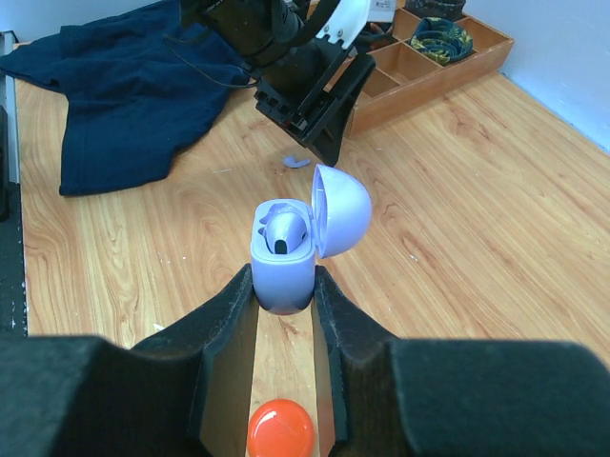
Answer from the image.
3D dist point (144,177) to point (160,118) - 4.0in
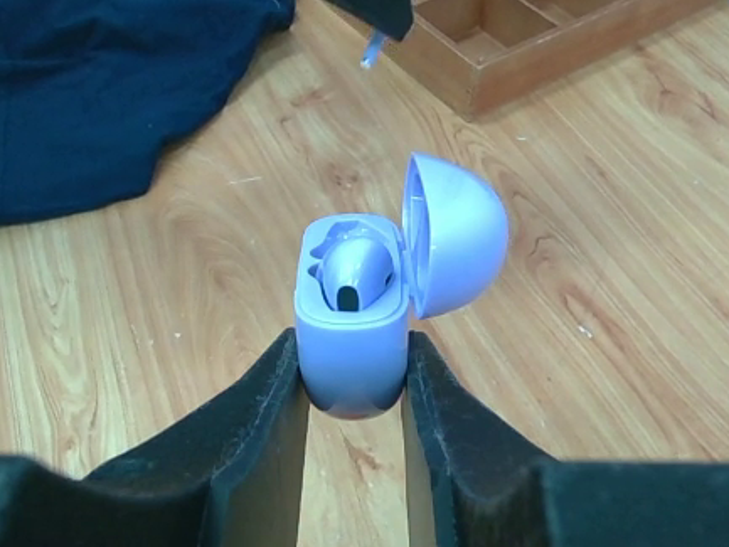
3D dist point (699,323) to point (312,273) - 13.0in
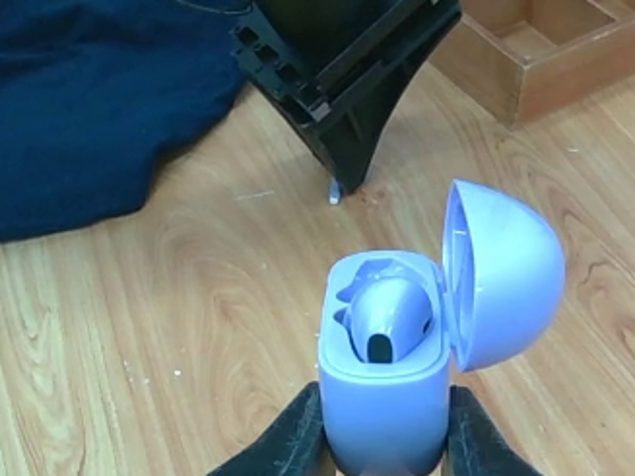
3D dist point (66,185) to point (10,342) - 3.9in
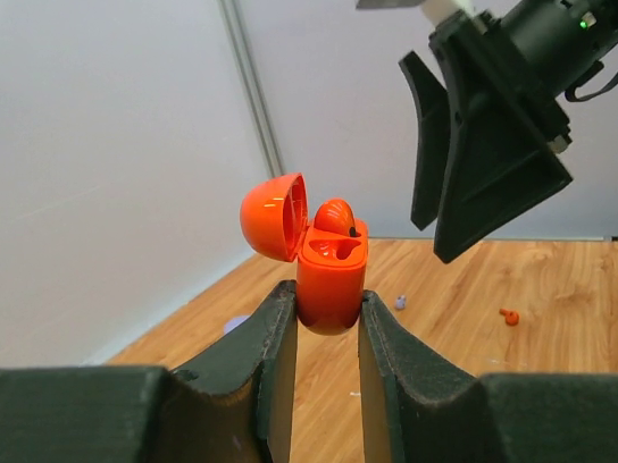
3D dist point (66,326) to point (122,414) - 28.5in
